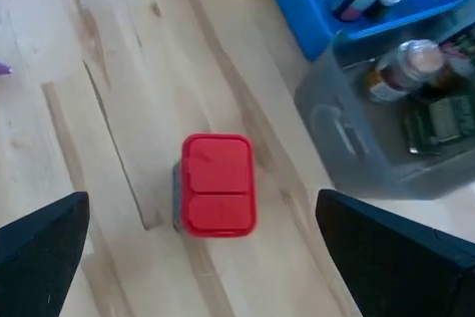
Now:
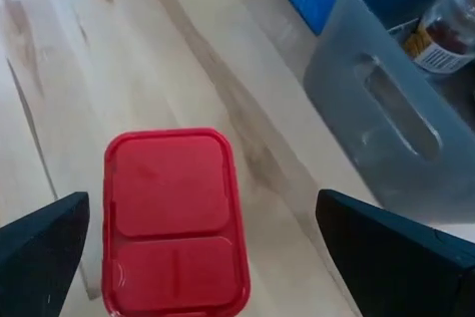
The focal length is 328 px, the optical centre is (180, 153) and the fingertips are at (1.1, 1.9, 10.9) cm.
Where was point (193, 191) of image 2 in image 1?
[231, 171]
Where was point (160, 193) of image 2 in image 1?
[214, 170]
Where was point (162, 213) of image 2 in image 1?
[214, 181]
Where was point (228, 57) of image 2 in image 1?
[244, 71]
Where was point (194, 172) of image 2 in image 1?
[233, 161]
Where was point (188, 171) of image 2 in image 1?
[230, 160]
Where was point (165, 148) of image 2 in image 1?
[218, 146]
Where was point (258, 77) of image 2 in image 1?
[263, 89]
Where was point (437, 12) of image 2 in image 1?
[387, 62]
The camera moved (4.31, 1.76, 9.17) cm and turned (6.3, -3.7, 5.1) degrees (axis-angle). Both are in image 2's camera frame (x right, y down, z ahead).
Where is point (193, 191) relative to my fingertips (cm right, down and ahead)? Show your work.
In image 1: (231, 171)
Lens distortion: small
Corrected for the turn = (231, 171) rotated by (-6.3, 3.7, -5.1) degrees = (257, 202)
Disparity in x = 257 - 193 = 64 px
Pixels from centre = 257 - 180 = 77 px
Depth = (focal length · move right - pixels from centre · move ahead) / disparity = (328 · 4.31 - 77 · 9.17) / 64 = (1413.68 - 706.09) / 64 = 707.59 / 64 = 11.1 cm
Right of the camera = (x - centre x) · depth / focal length = (193 - 180) · 11.1 / 328 = 0.4 cm
Down from the camera = (y - centre y) · depth / focal length = (191 - 153) · 11.1 / 328 = 1.3 cm
Offset = (right, down, depth) - fingertips = (0.4, 1.3, 11.1) - (1.1, 1.9, 10.9) = (-0.7, -0.6, 0.2) cm
Would closing now pinch that exact spot? yes
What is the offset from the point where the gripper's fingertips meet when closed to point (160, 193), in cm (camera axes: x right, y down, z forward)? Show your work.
In image 1: (214, 170)
Lens distortion: small
Corrected for the turn = (214, 170) rotated by (-6.3, 3.7, -5.1) degrees = (239, 203)
Disparity in x = 239 - 160 = 79 px
Pixels from centre = 239 - 180 = 59 px
Depth = (focal length · move right - pixels from centre · move ahead) / disparity = (328 · 4.31 - 59 · 9.17) / 79 = (1413.68 - 541.03) / 79 = 872.65 / 79 = 11.0 cm
Right of the camera = (x - centre x) · depth / focal length = (160 - 180) · 11.0 / 328 = -0.7 cm
Down from the camera = (y - centre y) · depth / focal length = (193 - 153) · 11.0 / 328 = 1.3 cm
Offset = (right, down, depth) - fingertips = (-0.7, 1.3, 11.0) - (1.1, 1.9, 10.9) = (-1.8, -0.6, 0.1) cm
Would closing now pinch that exact spot? yes
